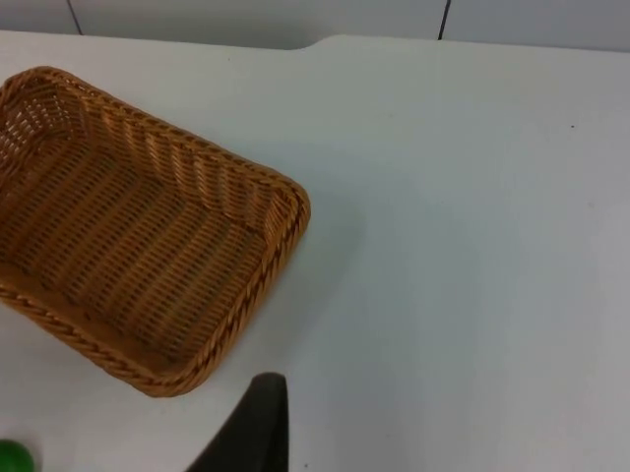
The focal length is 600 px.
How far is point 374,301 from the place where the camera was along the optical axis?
49.8 centimetres

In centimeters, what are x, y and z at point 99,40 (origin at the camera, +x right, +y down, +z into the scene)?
(-23.0, -22.8, 65.0)

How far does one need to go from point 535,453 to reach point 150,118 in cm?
40.0

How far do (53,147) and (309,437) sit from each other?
0.35m

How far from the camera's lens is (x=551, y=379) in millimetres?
467

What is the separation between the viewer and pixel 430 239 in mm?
530

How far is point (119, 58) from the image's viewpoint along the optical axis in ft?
2.09

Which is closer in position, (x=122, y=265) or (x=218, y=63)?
(x=122, y=265)

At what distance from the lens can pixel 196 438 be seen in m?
0.44

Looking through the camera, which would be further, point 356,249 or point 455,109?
point 455,109

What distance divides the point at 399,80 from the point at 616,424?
38.3 centimetres

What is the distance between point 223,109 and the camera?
60.4 centimetres

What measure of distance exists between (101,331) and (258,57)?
1.137 ft

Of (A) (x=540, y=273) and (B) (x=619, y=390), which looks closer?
(B) (x=619, y=390)

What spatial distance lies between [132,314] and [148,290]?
2.3 cm

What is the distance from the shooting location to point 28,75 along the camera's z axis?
0.53 metres

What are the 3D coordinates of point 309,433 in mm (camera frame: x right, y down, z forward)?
(-3, 132, 441)

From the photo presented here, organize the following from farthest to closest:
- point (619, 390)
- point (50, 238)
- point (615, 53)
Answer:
point (615, 53) → point (50, 238) → point (619, 390)

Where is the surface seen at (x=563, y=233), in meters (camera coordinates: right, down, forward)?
(0.221, -0.017, 0.536)

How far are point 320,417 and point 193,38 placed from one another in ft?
1.50

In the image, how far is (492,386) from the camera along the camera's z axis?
0.46 m

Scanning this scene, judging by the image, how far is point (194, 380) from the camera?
0.40 meters

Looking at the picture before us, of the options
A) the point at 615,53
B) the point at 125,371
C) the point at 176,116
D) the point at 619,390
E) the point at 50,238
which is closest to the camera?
the point at 125,371
